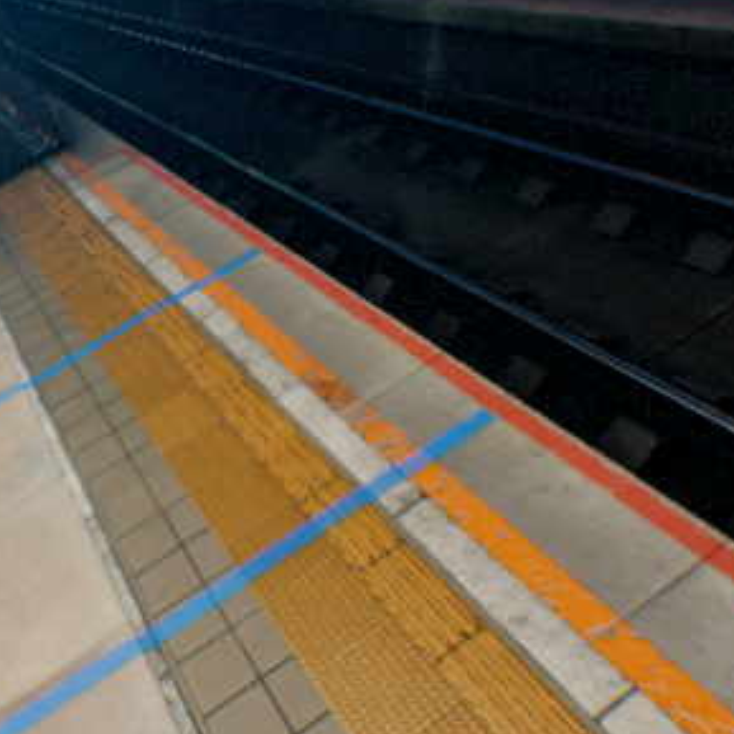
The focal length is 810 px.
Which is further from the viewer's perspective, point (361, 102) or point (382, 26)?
point (382, 26)

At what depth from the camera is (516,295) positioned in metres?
7.72

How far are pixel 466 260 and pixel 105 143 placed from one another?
5.46m

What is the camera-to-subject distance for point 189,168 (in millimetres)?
11929

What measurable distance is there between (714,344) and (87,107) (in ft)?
44.6

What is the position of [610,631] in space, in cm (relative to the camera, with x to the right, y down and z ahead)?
(99, 112, 394)

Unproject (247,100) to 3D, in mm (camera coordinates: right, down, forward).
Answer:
(-2148, -4731, 13825)

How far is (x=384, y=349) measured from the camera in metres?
5.76

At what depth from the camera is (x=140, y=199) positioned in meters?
8.84

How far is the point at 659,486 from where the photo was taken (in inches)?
235

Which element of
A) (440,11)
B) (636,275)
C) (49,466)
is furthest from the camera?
(440,11)

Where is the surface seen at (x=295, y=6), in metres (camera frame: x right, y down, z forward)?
(-1.32, -6.51, 14.10)

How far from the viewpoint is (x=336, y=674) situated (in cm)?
401

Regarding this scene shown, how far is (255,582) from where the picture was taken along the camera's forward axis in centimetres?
450

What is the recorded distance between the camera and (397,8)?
11758mm

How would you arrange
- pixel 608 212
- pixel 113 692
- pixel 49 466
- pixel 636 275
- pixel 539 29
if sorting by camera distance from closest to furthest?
pixel 113 692, pixel 49 466, pixel 636 275, pixel 608 212, pixel 539 29

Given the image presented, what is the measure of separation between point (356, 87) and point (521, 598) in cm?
1080

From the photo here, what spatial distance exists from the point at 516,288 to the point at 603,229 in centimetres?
111

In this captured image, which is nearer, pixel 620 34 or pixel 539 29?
pixel 620 34

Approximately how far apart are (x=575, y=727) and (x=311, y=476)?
6.38ft

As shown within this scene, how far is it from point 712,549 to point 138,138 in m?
12.4

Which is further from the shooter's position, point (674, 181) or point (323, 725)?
point (674, 181)

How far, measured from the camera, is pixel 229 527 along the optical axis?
15.9 ft
